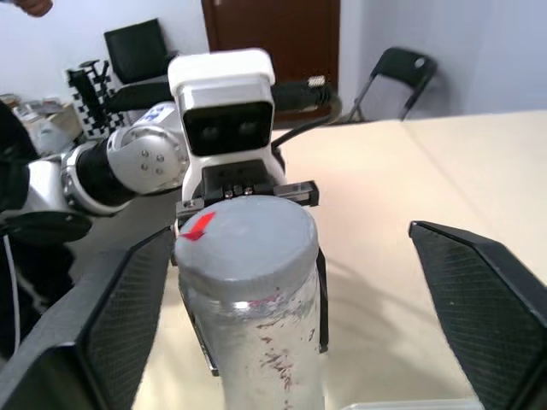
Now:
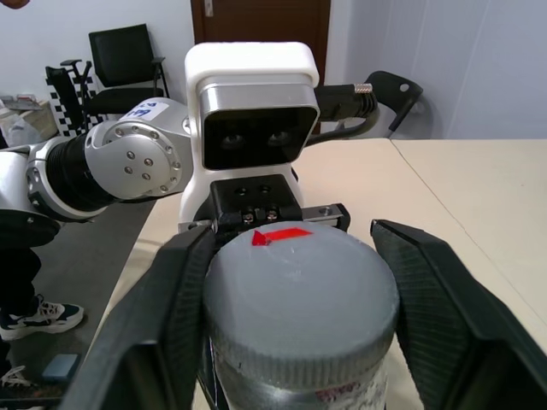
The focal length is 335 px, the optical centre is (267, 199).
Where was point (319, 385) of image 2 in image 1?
moved
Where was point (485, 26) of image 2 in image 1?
out of view
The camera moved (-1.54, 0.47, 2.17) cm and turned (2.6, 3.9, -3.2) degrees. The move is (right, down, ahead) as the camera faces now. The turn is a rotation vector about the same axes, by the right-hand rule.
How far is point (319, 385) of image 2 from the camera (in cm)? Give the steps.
In image 1: it moved, so can't triangulate
Depth by eye ≈ 6.7 cm
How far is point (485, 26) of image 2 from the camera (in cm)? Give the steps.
In image 1: out of view, so can't triangulate
Depth by eye ≈ 87.9 cm
